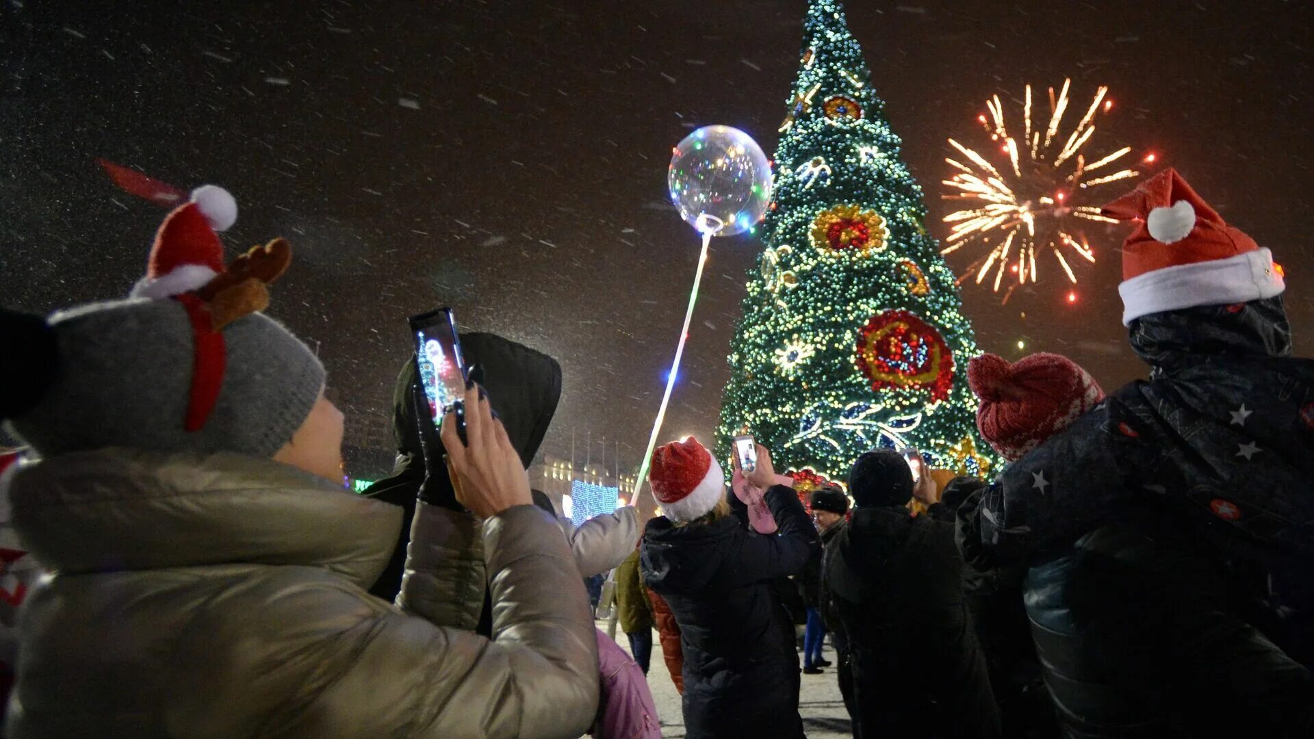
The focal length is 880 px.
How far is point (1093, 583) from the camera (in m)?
1.31
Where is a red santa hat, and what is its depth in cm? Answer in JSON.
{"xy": [1185, 252], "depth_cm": 134.4}
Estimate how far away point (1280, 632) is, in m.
1.22
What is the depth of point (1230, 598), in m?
1.25
